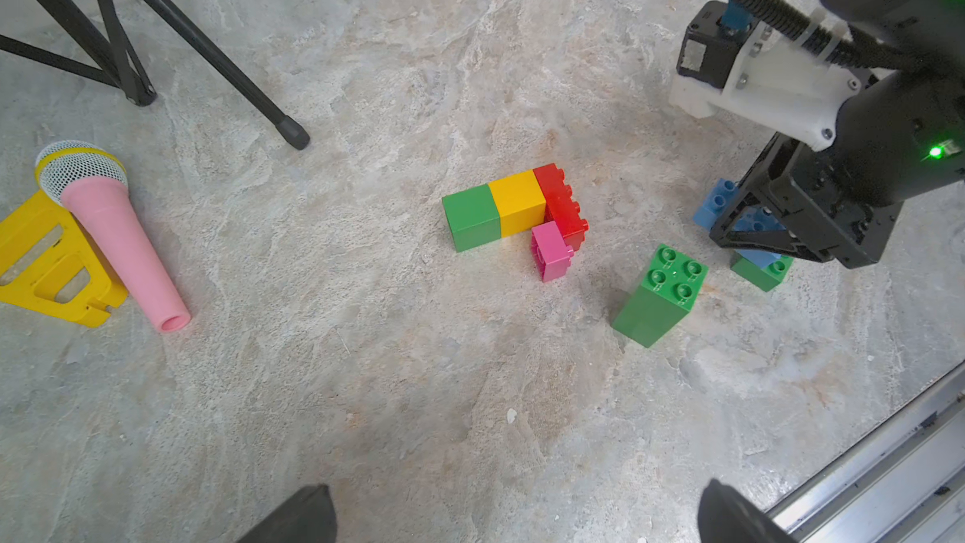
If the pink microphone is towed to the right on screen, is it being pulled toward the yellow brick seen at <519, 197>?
Yes

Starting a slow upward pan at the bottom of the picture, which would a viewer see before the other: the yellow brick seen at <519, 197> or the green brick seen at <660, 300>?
The green brick

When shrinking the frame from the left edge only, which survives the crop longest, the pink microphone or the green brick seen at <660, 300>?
The green brick

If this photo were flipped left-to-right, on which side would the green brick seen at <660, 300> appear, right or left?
Left

